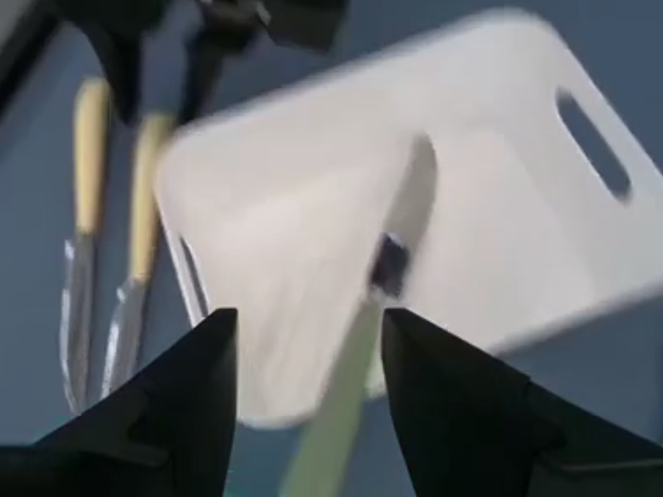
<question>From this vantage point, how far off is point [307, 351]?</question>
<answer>Approx. 0.30 metres</answer>
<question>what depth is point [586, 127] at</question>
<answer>Approx. 0.35 metres</answer>
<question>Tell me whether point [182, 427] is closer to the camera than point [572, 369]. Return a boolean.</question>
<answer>True</answer>
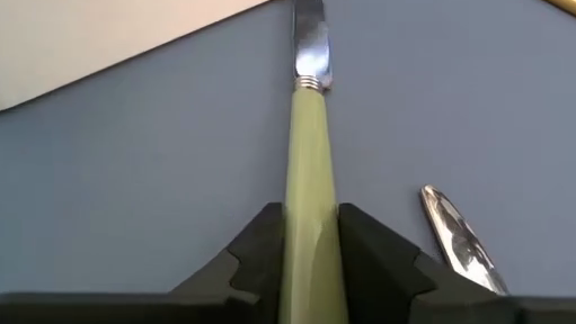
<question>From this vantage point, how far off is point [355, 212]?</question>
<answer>Approx. 0.10 metres</answer>
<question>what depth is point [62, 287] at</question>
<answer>Approx. 0.09 metres</answer>
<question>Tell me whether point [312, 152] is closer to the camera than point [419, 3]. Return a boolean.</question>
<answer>True</answer>
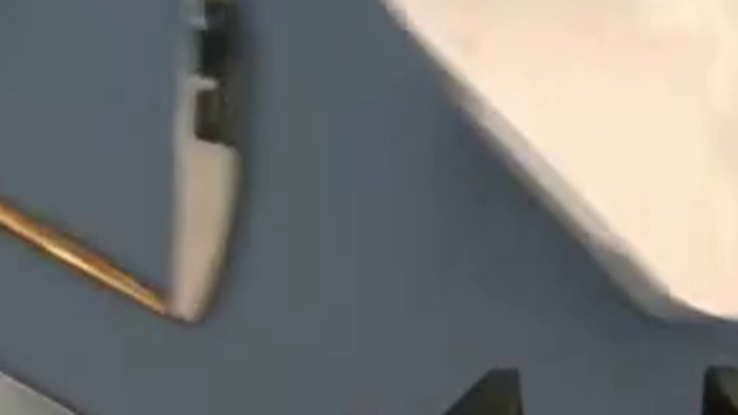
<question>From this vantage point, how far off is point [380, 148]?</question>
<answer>Approx. 0.30 metres</answer>
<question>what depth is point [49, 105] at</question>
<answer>Approx. 0.33 metres</answer>
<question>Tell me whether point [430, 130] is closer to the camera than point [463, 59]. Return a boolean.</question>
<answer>False</answer>
